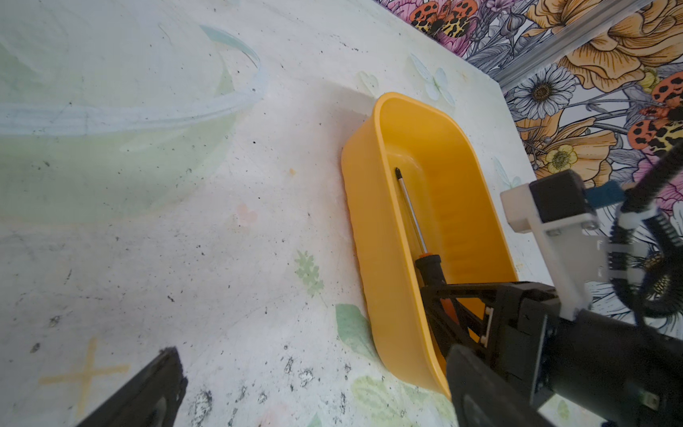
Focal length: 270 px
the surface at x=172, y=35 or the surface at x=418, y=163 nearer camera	the surface at x=172, y=35
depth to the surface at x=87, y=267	14 cm
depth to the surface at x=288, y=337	19 cm
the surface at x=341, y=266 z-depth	24 cm
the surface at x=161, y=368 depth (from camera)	8 cm
